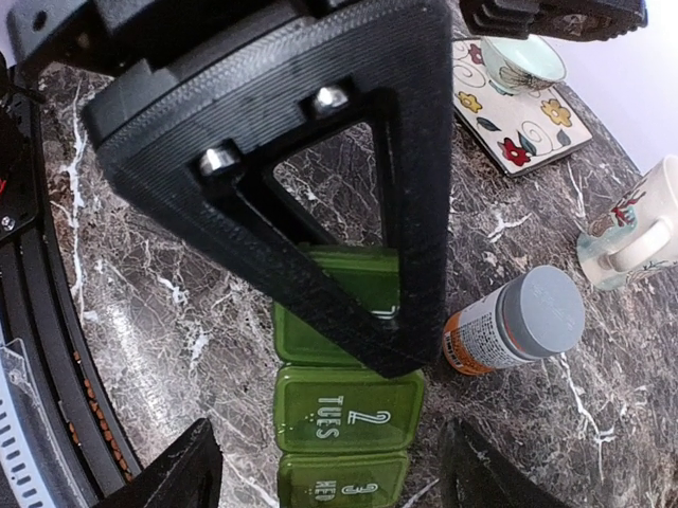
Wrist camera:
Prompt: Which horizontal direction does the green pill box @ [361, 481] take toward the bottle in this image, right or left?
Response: right

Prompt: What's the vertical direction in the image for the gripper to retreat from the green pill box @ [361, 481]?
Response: up

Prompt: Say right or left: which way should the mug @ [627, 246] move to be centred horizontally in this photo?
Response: left

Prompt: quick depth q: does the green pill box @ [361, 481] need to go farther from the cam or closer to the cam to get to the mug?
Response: farther

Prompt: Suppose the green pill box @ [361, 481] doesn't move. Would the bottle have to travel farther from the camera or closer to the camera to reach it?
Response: closer

